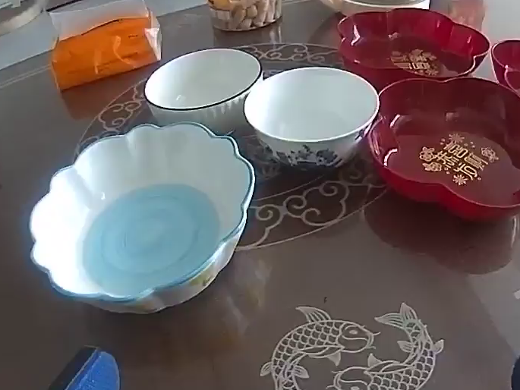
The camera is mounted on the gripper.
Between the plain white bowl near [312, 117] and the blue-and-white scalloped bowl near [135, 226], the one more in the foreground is the blue-and-white scalloped bowl.
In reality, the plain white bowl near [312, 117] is 10.9 cm wide.
